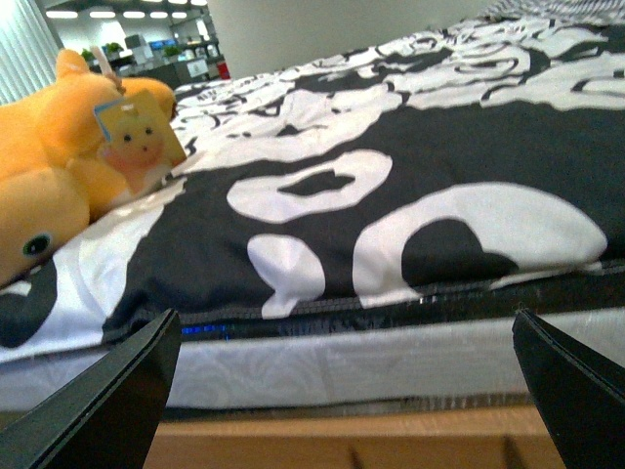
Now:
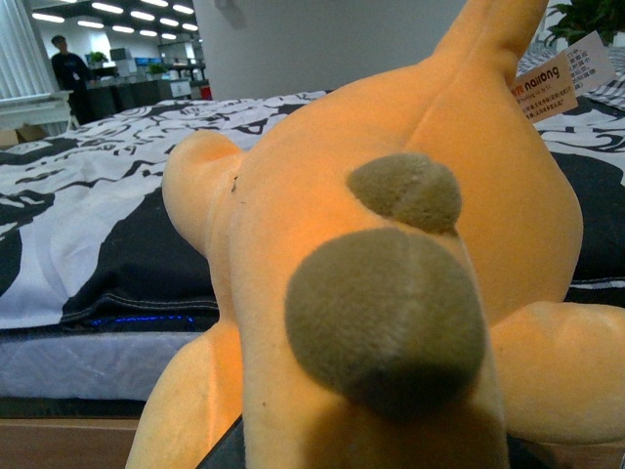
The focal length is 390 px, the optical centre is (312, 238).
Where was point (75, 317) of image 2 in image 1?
[115, 334]
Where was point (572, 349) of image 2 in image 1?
out of view
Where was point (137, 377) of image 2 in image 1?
[181, 386]
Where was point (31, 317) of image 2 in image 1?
[75, 337]
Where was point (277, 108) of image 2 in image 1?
[294, 82]
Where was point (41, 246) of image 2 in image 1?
[74, 268]
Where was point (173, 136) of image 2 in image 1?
[193, 126]
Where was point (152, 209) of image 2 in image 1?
[172, 221]
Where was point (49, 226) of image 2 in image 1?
[78, 250]
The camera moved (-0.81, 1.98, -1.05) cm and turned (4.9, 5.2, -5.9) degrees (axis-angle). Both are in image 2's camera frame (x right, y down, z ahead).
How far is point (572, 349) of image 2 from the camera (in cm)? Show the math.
In image 1: out of view, so can't triangulate
Depth by eye ≈ 9.7 cm
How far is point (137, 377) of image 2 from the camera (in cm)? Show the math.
In image 1: (181, 386)
Lens distortion: small
Corrected for the turn = (181, 386) rotated by (-4.9, -5.2, 5.9) degrees = (117, 415)
Parallax in y = 415 - 377 = 38 px
Pixels from centre = 415 - 238 = 177 px
Depth = (focal length * move down - pixels from centre * move ahead) / parallax = (390 * 1.98 - 177 * (-1.05)) / 38 = (772.2 - (-185.85)) / 38 = 958.05 / 38 = 25.2 cm
